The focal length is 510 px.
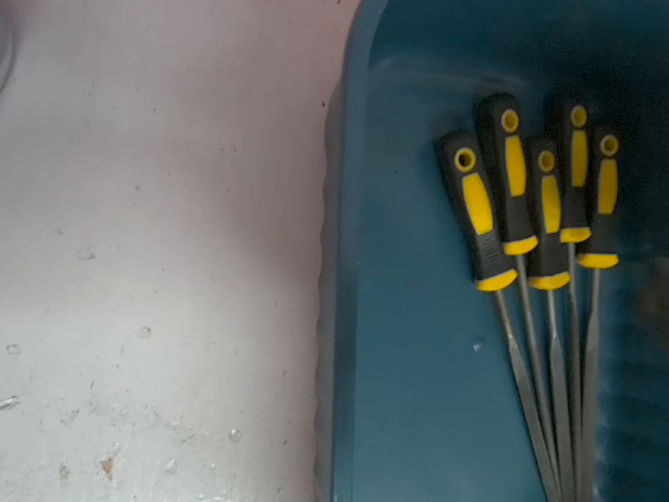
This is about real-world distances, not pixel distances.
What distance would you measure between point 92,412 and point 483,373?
0.145 meters

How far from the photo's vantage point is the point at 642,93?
0.209 m

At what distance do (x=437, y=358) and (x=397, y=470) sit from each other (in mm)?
44

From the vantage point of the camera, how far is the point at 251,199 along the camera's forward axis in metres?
0.186

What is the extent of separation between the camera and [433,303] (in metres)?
0.205

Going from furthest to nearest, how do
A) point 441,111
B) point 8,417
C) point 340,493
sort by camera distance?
point 441,111 → point 8,417 → point 340,493

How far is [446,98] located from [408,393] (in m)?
0.113

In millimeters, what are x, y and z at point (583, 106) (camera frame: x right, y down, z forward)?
(106, -57, 210)

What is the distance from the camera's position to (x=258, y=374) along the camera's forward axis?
18.6 cm

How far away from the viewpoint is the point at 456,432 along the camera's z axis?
0.677 ft

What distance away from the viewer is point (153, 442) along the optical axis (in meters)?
0.176

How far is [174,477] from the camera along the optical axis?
0.581ft

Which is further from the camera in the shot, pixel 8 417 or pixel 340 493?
pixel 8 417

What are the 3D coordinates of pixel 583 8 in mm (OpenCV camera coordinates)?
(89, -80, 175)

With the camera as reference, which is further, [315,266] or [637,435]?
[637,435]

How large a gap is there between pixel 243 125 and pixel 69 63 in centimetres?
5.4

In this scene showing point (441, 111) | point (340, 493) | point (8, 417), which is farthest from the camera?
point (441, 111)

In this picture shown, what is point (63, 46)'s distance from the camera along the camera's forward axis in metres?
0.170

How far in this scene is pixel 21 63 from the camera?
16.7cm

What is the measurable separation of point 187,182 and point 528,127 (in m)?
0.143

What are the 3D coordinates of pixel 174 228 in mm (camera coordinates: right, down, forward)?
(-52, -7, 178)

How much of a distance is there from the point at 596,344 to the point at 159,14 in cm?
21.7

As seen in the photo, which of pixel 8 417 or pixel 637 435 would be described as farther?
pixel 637 435
